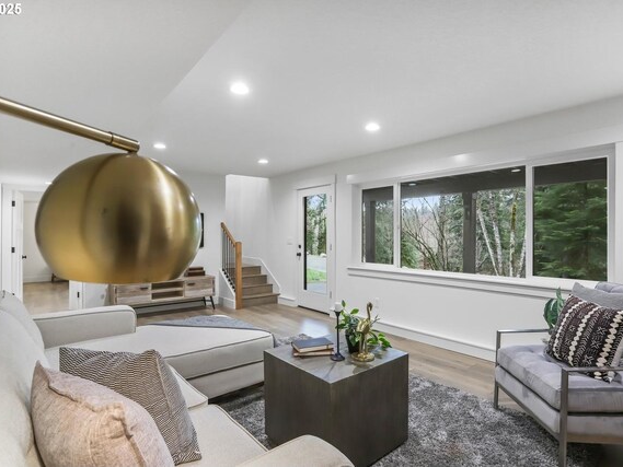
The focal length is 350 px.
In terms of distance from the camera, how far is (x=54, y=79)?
1.80 meters

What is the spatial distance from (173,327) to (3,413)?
2.09 meters

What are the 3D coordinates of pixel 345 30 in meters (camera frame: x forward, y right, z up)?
(1.79, 0.18, 1.05)

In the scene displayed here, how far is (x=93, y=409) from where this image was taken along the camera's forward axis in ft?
2.60

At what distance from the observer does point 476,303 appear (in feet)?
11.5

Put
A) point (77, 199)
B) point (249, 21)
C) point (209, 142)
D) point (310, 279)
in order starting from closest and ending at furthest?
point (77, 199) < point (249, 21) < point (209, 142) < point (310, 279)

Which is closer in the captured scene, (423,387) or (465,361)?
(423,387)

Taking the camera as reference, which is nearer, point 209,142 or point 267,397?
point 267,397

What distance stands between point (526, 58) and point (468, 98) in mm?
646

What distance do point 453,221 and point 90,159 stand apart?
12.9 ft

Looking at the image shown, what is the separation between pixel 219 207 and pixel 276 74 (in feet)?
14.1

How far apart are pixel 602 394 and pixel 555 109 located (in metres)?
2.34

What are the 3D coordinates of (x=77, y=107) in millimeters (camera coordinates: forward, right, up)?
(2187, -1443, 776)

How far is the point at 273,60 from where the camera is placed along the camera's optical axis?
2113mm

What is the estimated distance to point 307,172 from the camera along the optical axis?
5.66 metres

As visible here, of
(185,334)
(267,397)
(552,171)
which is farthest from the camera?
(552,171)

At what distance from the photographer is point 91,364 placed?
1280 millimetres

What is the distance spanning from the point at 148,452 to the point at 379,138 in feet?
11.8

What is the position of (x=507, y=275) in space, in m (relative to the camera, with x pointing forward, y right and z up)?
(3.44, 1.98, -0.42)

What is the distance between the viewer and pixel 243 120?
3.26 m

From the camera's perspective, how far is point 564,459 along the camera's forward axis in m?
1.68

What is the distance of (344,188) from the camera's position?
16.4ft

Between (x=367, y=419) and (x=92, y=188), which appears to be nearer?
(x=92, y=188)
